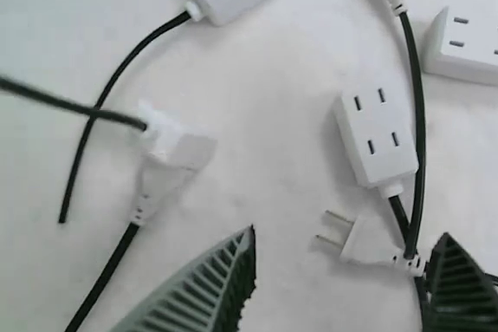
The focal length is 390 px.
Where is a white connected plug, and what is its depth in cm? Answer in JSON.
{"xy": [189, 152], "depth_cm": 16.9}
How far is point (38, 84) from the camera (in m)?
0.186
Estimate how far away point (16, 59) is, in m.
0.187
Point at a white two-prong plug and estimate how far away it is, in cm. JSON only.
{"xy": [365, 248], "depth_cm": 18.2}
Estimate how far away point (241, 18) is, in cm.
18.3
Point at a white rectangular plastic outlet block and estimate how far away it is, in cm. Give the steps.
Pixel: (376, 134)
Opposite edges: (360, 86), (392, 184)
Span in pixels = √((392 − 360)² + (184 − 86)²) = 103 px
Actual span ≈ 4.6 cm
Distance = focal length × actual span / span in pixels = 390 × 4.6 / 103 = 17.4 cm
